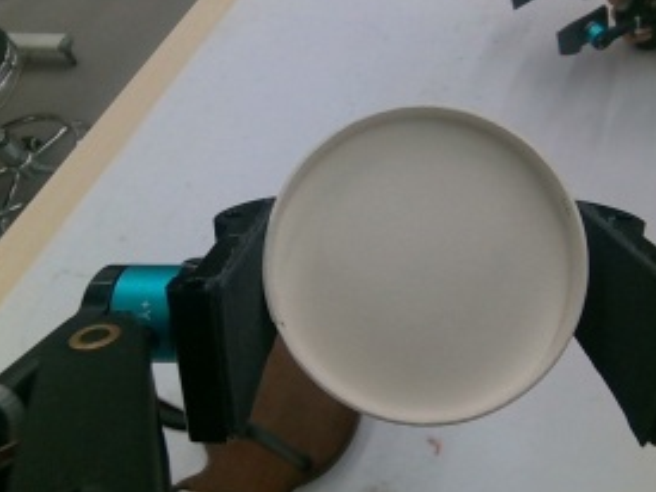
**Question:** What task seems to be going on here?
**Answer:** The gripper seems to be picking up or moving an object over a table.

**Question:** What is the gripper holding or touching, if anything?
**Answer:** A round, off-white cup or lid

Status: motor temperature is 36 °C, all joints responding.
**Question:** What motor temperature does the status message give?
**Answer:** The motor temperature is 36 °C.

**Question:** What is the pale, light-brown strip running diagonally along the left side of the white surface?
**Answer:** The edge of the table

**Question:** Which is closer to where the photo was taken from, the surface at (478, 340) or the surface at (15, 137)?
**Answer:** The surface at (478, 340)

